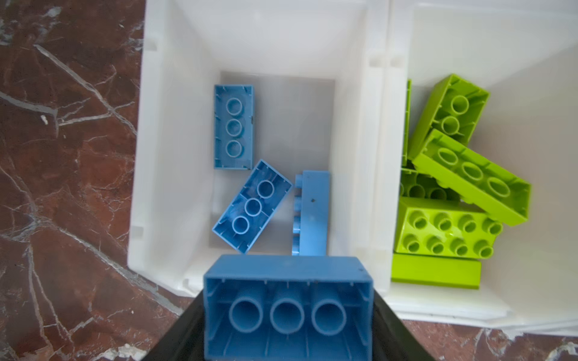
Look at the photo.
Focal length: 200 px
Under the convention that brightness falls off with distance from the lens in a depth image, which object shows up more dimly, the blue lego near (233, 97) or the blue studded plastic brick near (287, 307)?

the blue lego

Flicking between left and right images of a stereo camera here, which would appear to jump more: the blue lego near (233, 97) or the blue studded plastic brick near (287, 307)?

the blue studded plastic brick

